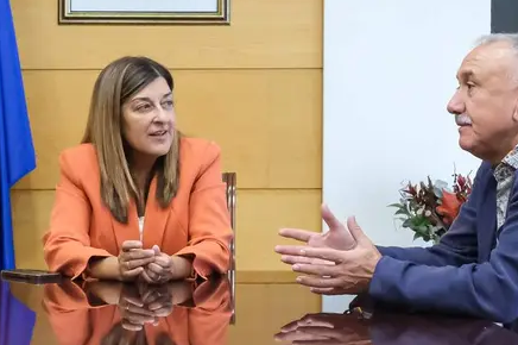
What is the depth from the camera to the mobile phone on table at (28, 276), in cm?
278.5
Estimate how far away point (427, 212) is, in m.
4.219
